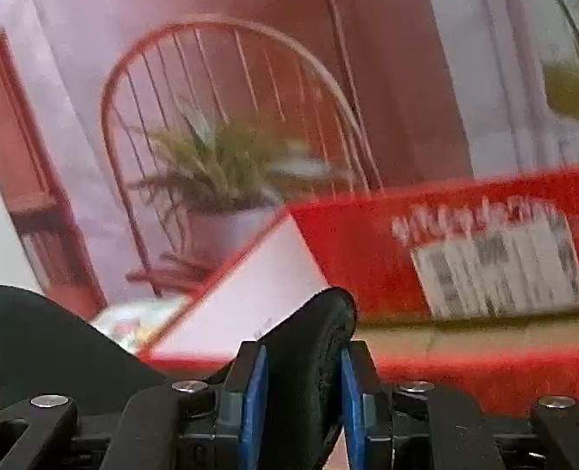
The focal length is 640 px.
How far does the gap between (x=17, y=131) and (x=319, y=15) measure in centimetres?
58.9

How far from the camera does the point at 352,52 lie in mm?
655

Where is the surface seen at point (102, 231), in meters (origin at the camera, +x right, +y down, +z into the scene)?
(-0.297, -0.003, 0.995)

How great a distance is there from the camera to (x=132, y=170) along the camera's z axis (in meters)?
0.899

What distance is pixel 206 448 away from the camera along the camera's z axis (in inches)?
3.71

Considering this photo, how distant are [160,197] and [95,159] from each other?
0.425 feet

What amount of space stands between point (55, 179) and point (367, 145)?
55.0 cm

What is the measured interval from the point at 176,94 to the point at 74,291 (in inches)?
18.77

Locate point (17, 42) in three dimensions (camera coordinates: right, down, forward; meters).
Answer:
(-0.423, -0.293, 0.903)

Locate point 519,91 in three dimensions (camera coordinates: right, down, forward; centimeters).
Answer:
(22.3, -13.8, 58.9)

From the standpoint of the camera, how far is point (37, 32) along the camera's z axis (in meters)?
0.872

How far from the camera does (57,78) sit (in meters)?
0.894

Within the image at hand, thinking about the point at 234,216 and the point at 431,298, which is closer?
the point at 431,298

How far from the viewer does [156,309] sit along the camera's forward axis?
76.2 cm

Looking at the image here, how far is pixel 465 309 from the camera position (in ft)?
1.675

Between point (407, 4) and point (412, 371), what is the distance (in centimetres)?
43.3

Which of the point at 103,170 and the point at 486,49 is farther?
the point at 103,170

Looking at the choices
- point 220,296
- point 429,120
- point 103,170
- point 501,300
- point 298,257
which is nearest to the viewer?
point 220,296

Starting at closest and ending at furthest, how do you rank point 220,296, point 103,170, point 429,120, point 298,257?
point 220,296, point 298,257, point 429,120, point 103,170

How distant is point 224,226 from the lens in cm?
85.8

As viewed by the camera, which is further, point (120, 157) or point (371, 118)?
point (120, 157)

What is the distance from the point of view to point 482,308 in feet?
1.650

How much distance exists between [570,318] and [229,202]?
482 mm
